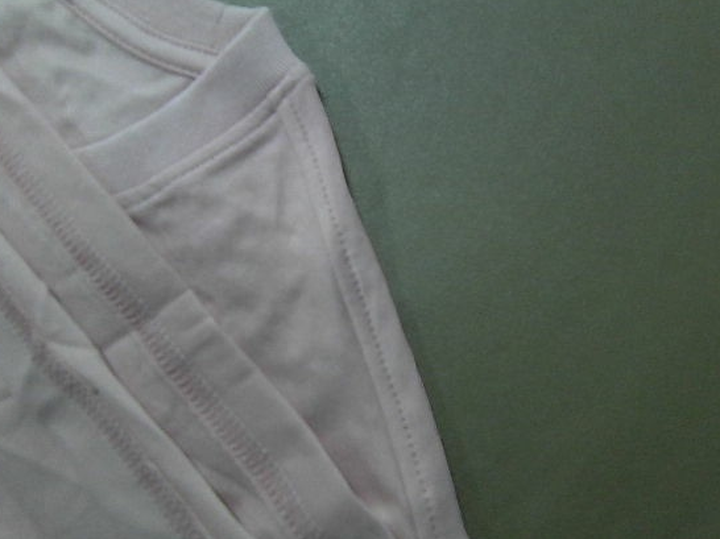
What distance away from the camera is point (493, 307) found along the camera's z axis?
15.0 centimetres

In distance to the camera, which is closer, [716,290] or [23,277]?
[716,290]

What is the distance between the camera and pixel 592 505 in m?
0.140

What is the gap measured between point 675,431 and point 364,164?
100mm

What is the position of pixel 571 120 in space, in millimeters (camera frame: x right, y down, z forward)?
(54, -38, 154)

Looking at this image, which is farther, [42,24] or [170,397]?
[42,24]

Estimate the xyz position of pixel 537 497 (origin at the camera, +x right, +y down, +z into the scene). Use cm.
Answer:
(4.2, 5.4, 14.2)

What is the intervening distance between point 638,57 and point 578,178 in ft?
0.117

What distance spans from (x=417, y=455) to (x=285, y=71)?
0.104 m

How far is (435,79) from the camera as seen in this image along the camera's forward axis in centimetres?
16.0

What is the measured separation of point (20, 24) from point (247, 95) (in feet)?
0.235

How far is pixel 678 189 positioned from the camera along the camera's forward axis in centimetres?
14.8

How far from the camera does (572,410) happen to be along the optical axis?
144mm

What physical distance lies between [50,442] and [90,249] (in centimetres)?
5.0

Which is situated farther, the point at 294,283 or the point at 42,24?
the point at 42,24

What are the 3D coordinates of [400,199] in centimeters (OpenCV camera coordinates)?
(1.0, -1.8, 15.7)

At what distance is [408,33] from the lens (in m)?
0.163

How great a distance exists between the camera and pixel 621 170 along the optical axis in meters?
0.150

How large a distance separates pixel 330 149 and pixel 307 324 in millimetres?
46

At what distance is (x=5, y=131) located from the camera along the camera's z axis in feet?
0.562

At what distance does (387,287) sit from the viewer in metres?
0.153
